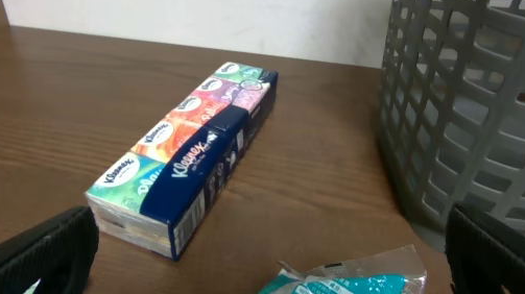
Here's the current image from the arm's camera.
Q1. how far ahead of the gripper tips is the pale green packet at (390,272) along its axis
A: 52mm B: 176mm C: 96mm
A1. A

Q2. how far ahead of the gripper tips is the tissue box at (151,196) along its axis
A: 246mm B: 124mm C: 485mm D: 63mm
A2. B

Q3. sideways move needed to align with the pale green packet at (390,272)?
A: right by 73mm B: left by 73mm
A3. A

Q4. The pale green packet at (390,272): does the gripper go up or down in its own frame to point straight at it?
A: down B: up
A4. A

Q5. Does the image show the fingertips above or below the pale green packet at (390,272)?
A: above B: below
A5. A

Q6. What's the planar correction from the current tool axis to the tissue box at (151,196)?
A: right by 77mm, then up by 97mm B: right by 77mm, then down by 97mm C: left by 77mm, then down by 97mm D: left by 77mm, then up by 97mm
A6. C

